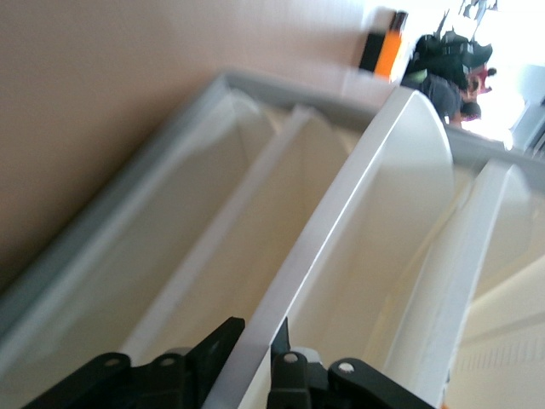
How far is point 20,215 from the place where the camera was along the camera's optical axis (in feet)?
0.573

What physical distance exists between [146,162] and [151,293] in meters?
0.103

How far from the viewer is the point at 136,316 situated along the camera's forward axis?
9.84 inches

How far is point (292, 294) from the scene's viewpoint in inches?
5.26

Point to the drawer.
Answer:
[358,213]

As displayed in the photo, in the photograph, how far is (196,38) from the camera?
0.764 feet

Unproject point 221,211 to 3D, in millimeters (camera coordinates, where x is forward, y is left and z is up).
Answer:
(201, 32, -2)

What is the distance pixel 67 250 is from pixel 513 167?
28.3 cm

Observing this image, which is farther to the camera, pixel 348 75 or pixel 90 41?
pixel 348 75

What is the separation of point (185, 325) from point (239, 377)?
0.084 m

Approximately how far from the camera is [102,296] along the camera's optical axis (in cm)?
21.5

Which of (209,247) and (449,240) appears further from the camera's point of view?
(449,240)

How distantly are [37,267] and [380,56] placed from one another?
63.2 cm

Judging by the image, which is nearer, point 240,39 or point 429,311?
point 429,311

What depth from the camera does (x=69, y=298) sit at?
0.640 feet

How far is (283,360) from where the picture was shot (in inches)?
4.49

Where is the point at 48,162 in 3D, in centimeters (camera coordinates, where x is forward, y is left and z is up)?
(17.7, 12.2, 2.5)

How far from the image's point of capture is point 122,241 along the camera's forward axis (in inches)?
8.37
